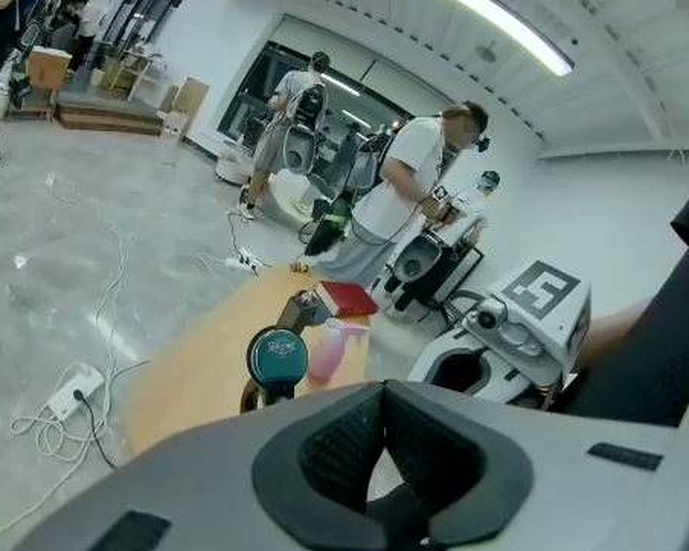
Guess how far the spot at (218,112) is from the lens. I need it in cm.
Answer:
Roughly 314 cm.
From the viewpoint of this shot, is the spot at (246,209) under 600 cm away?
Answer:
Yep.
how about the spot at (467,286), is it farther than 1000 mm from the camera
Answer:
Yep.
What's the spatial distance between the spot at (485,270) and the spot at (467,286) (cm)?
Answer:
Roughly 36 cm.
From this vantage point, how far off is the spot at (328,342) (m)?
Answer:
Roughly 0.62 m.
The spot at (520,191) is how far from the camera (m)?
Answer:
Roughly 2.64 m.
